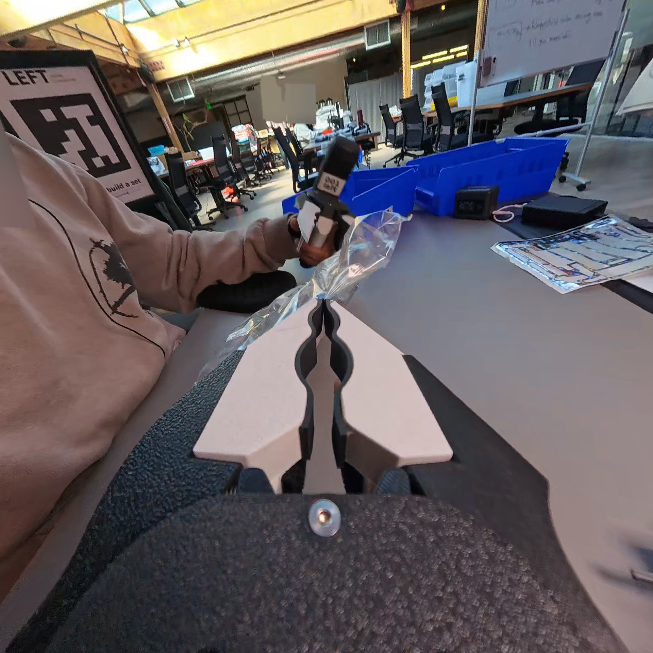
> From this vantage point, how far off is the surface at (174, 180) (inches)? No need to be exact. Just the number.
123
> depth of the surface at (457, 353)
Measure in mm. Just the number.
297
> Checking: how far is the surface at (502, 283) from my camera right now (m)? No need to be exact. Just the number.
0.38
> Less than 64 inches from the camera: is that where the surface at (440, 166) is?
Yes.
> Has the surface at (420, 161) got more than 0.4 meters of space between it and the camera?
Yes.
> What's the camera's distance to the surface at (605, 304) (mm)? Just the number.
310
